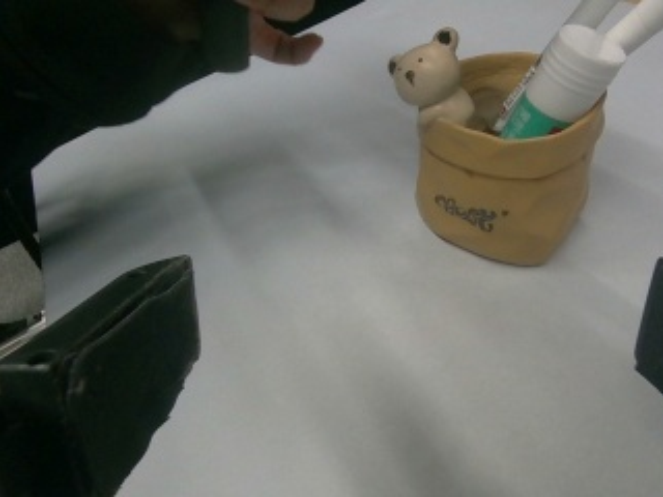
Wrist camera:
Prompt: How much is the distance from the point at (635,469) to the point at (357,315) in millimetres? A rough figure will do. Use a full sentence.
Response: Taking depth into account, the point at (635,469) and the point at (357,315) are 129 millimeters apart.

Prompt: The point at (9,272): less than 3000 millimeters from camera? (Y/N)
Response: Y

Prompt: how far away is the point at (519,216) from the camera in this shot
In millimetres, please. A rough figure will do. Use a full sentence.
Response: Along the camera's viewing axis, the point at (519,216) is 188 millimeters out.

Prompt: Give me the depth of the point at (357,315). In millimetres, please. A rough figure will do. Use a full sentence.
Response: The point at (357,315) is at a depth of 226 millimeters.

Prompt: Tell me the distance between the camera and the point at (71,143). In millimetres, please. A rough figure will do. Use a full sentence.
Response: From the viewpoint of this photo, the point at (71,143) is 458 millimeters away.

Prompt: Need depth of the point at (635,469) from the camera. In millimetres, please. A rough figure will do. Use a full sentence.
Response: The distance between the camera and the point at (635,469) comes out to 147 millimeters.

Prompt: how far away is the point at (641,299) from the camera in this shot
In millimetres, please. A rough figure will do. Use a full sentence.
Response: Looking through the camera, the point at (641,299) is about 186 millimeters away.

